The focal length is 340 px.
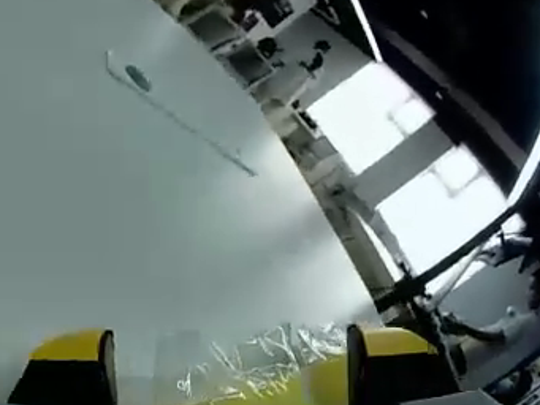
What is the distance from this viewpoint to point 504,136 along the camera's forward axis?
3.417 metres

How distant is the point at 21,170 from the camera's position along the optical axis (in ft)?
0.449

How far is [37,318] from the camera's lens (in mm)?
105

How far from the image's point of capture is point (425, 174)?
477.5 cm

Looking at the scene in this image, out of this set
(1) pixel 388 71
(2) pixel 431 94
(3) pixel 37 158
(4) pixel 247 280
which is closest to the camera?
(3) pixel 37 158

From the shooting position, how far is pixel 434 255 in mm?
4368

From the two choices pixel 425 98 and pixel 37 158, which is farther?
pixel 425 98

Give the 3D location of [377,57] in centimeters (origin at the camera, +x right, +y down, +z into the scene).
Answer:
(201.7, -256.6, 546.7)

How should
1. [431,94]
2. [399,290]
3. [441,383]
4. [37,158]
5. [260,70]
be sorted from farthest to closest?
[431,94], [260,70], [399,290], [37,158], [441,383]

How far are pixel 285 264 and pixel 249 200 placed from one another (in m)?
0.097

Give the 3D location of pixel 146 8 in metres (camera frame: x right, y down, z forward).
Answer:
(-0.268, -0.433, 0.621)

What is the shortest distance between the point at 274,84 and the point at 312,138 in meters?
1.447

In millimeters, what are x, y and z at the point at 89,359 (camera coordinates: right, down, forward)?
(-48, 45, 76)

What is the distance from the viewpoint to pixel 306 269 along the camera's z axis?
47.4 cm

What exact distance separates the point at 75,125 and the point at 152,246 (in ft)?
0.330

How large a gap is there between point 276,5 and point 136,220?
151.01 inches

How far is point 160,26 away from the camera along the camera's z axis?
62.9 cm

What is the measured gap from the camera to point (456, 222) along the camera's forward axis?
4379 mm

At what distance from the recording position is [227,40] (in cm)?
245.1

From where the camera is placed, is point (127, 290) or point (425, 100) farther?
point (425, 100)

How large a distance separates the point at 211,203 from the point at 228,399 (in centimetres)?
22.6

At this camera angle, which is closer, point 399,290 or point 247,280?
point 247,280

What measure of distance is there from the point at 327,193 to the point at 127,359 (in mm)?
4820
